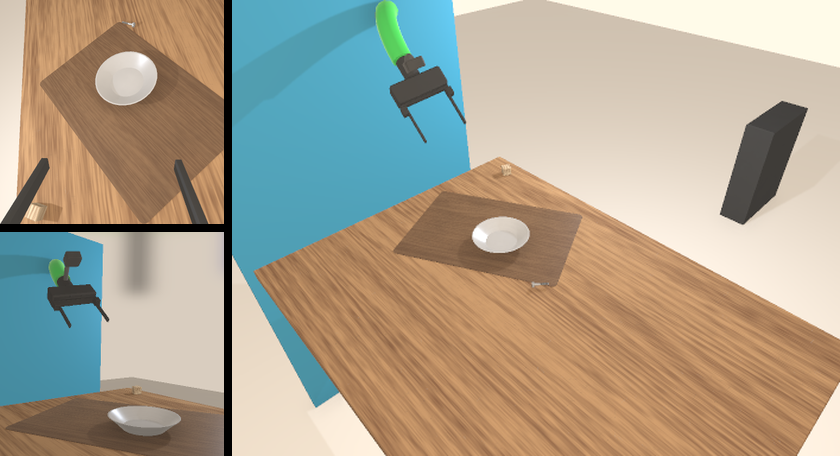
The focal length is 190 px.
Looking through the camera, the plate near x=126, y=78 is about 435 mm away.
Measured in 3D, the distance from the plate near x=126, y=78 to the cube near x=36, y=212 is 325 mm.
The point at x=214, y=79 and the bolt near x=132, y=24 differ in depth, and the closer of them is the point at x=214, y=79.
The distance from the camera to the cube near x=36, y=212 is 349 mm.
The distance between the camera and the point at x=213, y=69 comes out to 395 mm.
From the lens, the point at x=17, y=30 is about 1912 mm away.
